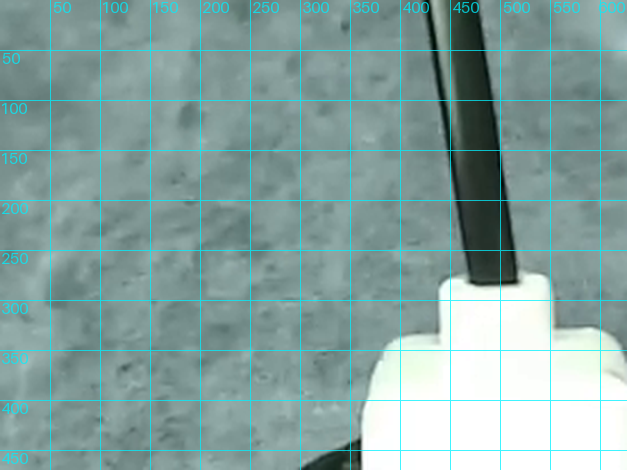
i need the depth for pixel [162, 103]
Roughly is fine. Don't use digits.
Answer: One hundred twenty-four millimetres.
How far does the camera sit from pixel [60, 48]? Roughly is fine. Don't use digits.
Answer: One hundred twenty-four millimetres.
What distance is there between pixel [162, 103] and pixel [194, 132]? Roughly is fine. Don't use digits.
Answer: Five millimetres.
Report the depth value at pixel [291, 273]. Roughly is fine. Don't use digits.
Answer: One hundred thirty-one millimetres.
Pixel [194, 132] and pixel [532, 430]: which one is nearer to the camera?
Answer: Pixel [532, 430].
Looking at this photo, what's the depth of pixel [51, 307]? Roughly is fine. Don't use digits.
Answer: One hundred thirty-eight millimetres.
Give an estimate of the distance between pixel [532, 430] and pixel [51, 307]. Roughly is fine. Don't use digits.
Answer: Sixty-seven millimetres.
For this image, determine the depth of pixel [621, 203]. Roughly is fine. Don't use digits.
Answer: One hundred twenty millimetres.
